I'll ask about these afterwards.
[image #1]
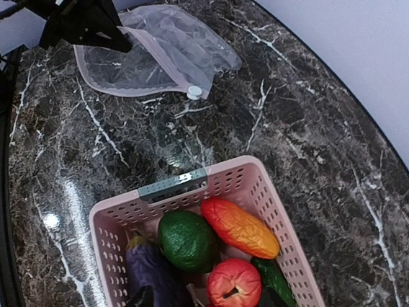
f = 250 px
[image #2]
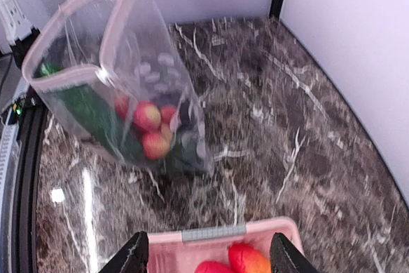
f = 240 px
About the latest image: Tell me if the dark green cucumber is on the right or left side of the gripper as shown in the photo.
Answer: left
